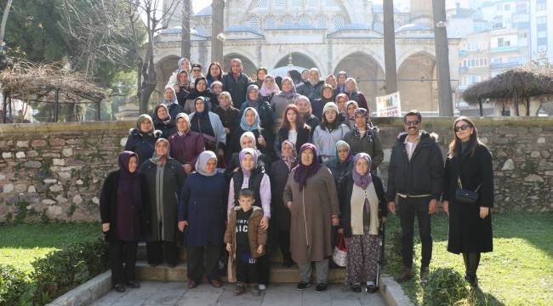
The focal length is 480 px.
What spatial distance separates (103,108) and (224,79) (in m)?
40.7

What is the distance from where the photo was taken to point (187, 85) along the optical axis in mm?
7965

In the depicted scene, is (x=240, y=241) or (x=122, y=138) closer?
(x=240, y=241)

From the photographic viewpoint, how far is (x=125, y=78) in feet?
97.1

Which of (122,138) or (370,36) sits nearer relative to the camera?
(122,138)

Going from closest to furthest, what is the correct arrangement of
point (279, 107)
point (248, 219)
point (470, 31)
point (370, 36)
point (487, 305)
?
point (487, 305), point (248, 219), point (279, 107), point (370, 36), point (470, 31)

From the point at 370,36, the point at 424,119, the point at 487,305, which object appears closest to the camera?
the point at 487,305

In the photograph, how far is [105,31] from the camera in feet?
57.6

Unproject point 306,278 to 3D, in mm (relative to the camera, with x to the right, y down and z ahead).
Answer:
(338, 1404, 5375)

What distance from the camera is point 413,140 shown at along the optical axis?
5109 millimetres

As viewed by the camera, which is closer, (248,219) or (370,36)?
(248,219)

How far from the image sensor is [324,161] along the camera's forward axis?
6.18 metres

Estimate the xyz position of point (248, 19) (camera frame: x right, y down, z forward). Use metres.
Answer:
(-2.07, -9.96, 35.94)

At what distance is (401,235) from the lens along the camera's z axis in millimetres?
5828

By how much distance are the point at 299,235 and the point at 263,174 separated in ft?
2.59

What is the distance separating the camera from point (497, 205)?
895 centimetres

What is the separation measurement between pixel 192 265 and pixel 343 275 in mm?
1745

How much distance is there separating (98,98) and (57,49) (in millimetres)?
12423

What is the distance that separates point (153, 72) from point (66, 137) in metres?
4.03

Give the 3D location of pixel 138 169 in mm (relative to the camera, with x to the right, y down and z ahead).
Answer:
(-1665, 200, 5785)

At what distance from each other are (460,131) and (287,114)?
2.35 m

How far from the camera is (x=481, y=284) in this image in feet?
15.8

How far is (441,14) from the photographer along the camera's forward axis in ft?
41.4
